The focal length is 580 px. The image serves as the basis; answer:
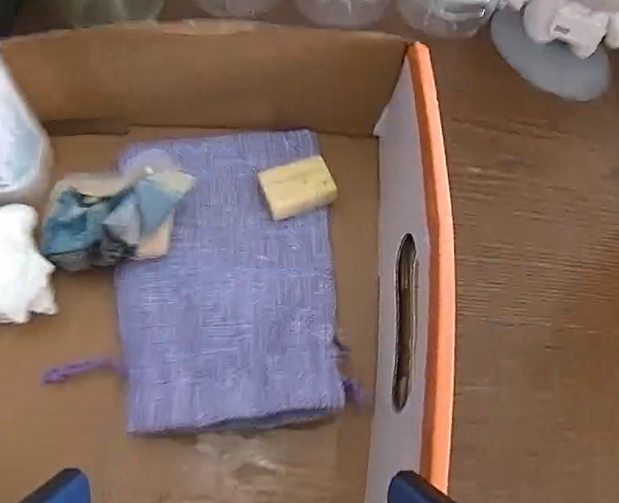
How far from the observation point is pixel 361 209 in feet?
0.882

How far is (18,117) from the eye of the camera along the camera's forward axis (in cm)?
22.8

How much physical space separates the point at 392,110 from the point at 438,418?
145mm

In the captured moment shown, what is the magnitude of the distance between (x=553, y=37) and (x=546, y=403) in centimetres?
21.2

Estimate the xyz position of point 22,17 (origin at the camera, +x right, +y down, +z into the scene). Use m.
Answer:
(-0.181, -0.162, 0.328)

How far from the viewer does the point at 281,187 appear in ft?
0.847

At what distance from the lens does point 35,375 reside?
0.745ft

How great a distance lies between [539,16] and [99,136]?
0.256 meters

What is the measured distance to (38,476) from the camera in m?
0.209

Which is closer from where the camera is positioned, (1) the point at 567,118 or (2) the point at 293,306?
(2) the point at 293,306

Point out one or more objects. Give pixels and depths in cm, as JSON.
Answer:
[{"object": "small tan block", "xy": [298, 186], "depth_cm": 25.9}, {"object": "orange-edged cardboard box", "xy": [427, 217], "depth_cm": 19.8}, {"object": "purple cloth pouch", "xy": [232, 287], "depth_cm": 23.9}, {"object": "blue crumpled wrapper", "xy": [103, 221], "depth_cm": 23.5}]

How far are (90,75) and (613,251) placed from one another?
27.1 centimetres

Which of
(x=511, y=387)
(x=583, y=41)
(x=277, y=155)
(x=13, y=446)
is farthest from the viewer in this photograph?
(x=583, y=41)

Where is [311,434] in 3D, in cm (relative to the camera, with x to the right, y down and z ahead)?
(0.2, 7.3, 22.4)

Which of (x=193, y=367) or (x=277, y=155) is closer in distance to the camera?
(x=193, y=367)

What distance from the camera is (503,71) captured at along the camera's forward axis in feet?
1.058

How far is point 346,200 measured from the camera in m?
0.271

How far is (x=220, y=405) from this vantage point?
212mm
